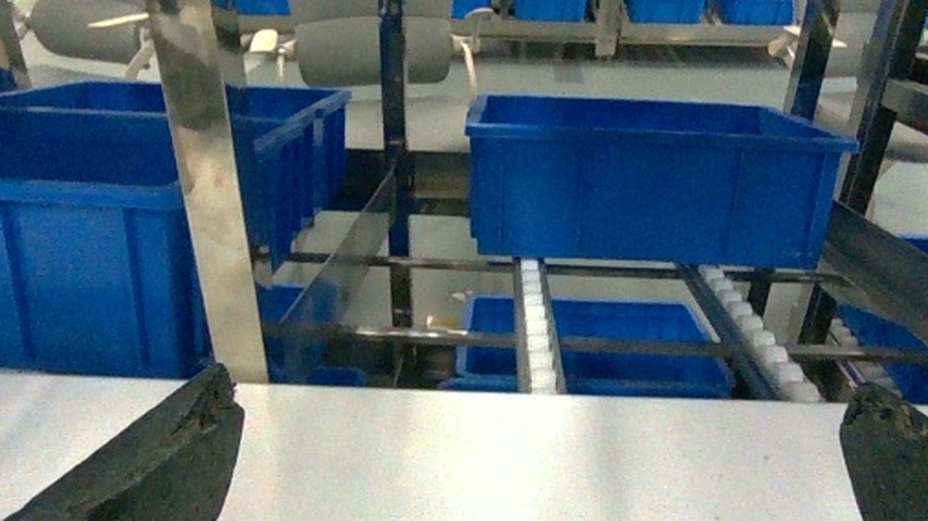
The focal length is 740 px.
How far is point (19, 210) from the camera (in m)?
0.560
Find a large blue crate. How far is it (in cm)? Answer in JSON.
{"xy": [540, 199], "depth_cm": 91.0}
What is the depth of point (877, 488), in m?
0.092
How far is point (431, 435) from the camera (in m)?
0.486
